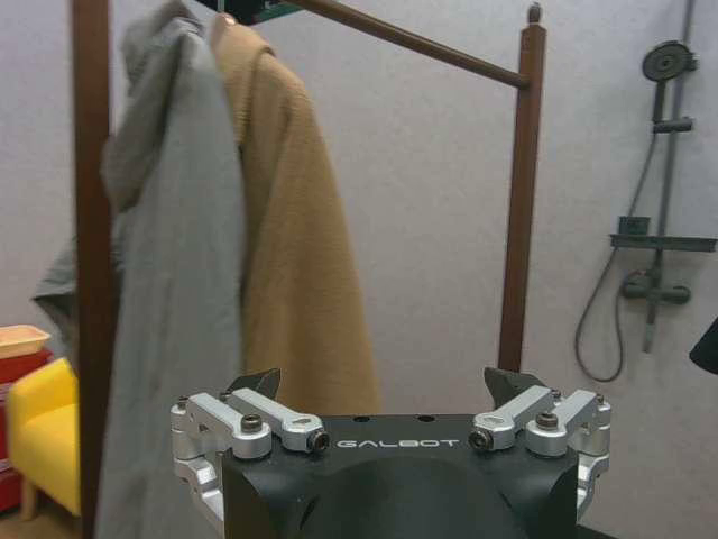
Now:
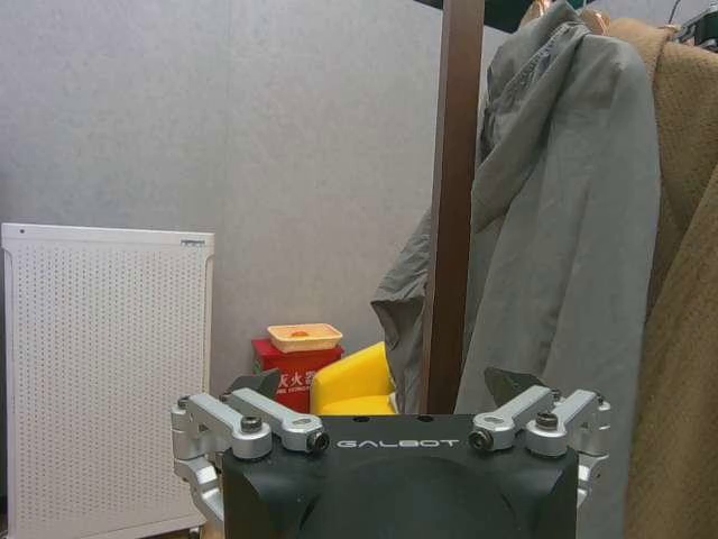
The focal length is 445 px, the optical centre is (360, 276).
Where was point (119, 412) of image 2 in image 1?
out of view
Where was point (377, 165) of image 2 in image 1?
hidden
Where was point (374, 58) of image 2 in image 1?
hidden
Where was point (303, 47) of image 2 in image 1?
hidden
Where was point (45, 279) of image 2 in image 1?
out of view
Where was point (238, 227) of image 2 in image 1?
hidden
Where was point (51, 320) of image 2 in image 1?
out of view
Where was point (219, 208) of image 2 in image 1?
hidden
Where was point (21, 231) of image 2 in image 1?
out of view
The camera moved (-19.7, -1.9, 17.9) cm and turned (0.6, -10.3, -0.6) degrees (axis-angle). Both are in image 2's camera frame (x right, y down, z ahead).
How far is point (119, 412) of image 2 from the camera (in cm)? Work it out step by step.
Match in image 1: out of view, so can't triangulate
Depth ≈ 119.5 cm
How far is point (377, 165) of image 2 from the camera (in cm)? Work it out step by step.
Match in image 1: hidden, so can't triangulate
Depth ≈ 197.2 cm
